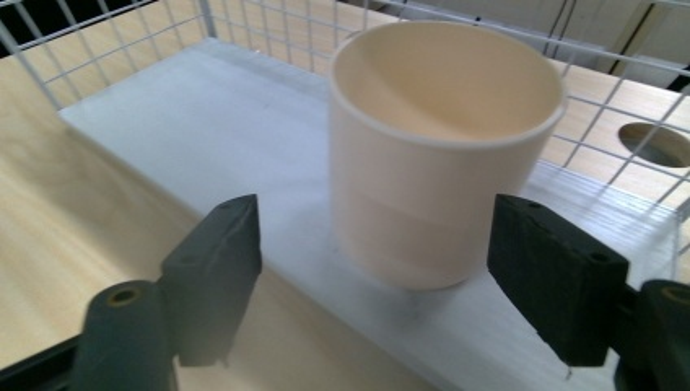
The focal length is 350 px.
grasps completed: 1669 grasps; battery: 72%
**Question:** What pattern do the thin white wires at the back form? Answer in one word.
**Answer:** Grid

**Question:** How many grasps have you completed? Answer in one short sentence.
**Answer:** I have completed 1669 grasps.

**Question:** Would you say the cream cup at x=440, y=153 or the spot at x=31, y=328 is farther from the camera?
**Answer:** spot at x=31, y=328

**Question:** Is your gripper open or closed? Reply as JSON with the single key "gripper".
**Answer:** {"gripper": "open"}

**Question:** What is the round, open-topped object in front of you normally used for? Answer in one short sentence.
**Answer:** It is normally used for holding drinks or other contents.

